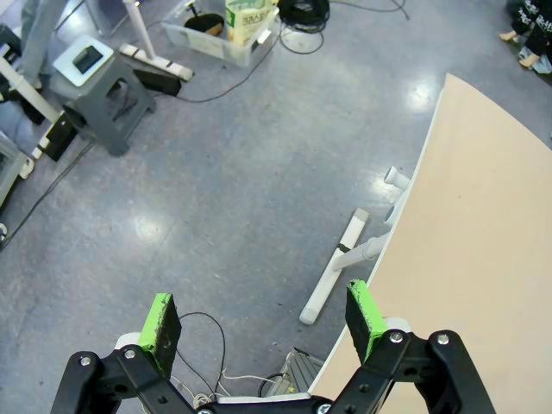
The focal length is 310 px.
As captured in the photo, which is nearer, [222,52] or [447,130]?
[447,130]

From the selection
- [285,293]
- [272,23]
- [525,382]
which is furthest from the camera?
[272,23]

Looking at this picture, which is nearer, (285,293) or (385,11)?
(285,293)

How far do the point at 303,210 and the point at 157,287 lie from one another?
736 mm

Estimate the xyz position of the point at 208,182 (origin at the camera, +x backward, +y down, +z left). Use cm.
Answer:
(-139.9, -18.7, 34.1)

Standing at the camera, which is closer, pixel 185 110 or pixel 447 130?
pixel 447 130

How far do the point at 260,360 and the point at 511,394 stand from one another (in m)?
1.049

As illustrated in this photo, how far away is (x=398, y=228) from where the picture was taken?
38.9 centimetres

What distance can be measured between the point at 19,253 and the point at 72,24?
53.84 inches

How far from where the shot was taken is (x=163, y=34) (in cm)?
162.0

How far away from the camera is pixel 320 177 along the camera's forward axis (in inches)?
55.81

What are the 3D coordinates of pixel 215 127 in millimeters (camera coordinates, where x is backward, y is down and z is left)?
(-1466, -473, 332)

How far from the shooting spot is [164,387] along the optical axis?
3.11 inches

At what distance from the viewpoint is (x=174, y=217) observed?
4.454 feet

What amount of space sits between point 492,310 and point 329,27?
1.856 meters

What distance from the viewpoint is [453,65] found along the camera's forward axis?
162.9 centimetres

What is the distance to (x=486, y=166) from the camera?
421mm

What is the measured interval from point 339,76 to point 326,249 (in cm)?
94.9

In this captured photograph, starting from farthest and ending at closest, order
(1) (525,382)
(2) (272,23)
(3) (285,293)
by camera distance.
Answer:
(2) (272,23)
(3) (285,293)
(1) (525,382)

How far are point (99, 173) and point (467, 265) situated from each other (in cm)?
160.0

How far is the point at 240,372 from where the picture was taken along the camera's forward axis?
1.214 m

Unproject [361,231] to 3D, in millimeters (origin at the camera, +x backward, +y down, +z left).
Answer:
(-1340, 38, -350)

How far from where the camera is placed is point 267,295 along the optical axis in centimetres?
129.2
